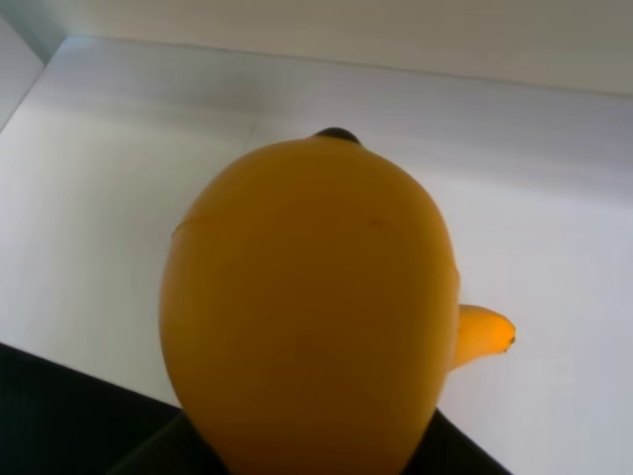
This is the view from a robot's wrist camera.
Which way, and how far, should the hand shift sideways to be centered on the orange toy at pixel (309, 317) in cm?
=> right: 0.4 centimetres
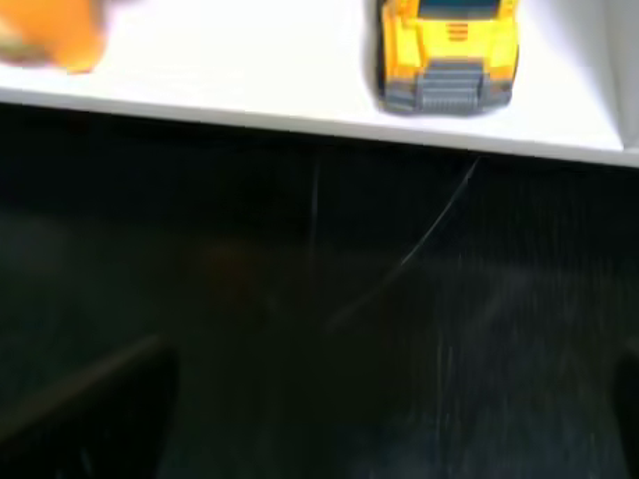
Which way, and how far, should the hand shift sideways to be centered on the yellow plastic toy truck at pixel (448, 41) in cm?
=> right: 2.3 centimetres
